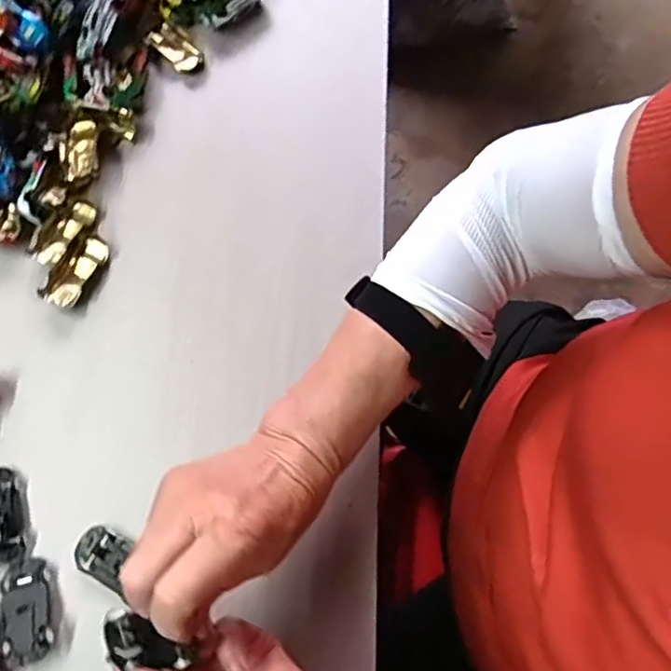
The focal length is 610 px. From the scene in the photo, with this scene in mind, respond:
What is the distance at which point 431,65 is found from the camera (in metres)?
1.40

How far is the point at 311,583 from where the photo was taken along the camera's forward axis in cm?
39.2

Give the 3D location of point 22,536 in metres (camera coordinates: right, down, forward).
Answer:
(-0.214, 0.137, 0.417)

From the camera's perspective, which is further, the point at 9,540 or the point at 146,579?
the point at 9,540

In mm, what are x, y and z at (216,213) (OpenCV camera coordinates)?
(-102, -104, 523)

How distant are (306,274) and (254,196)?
84mm

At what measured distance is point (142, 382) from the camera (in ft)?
1.51

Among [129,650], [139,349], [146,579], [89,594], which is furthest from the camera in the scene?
[139,349]

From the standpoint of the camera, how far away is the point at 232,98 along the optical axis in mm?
543

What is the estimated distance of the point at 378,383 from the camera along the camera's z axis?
350 millimetres

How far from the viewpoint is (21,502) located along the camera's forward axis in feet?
1.39

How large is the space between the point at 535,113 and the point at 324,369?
133.9 cm

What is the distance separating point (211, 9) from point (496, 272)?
37.2cm

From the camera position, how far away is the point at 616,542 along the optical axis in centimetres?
27.7

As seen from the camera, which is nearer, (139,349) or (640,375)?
(640,375)

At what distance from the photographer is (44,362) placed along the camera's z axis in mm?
458

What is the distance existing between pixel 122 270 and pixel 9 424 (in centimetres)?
14.0

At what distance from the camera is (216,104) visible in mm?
536

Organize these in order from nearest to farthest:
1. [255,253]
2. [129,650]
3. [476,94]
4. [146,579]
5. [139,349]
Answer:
[146,579]
[129,650]
[139,349]
[255,253]
[476,94]

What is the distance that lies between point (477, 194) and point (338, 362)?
0.407 ft

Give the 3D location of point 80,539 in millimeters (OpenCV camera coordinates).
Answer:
(-174, 139, 416)

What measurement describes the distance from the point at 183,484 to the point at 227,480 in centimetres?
2.3

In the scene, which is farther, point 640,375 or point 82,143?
point 82,143
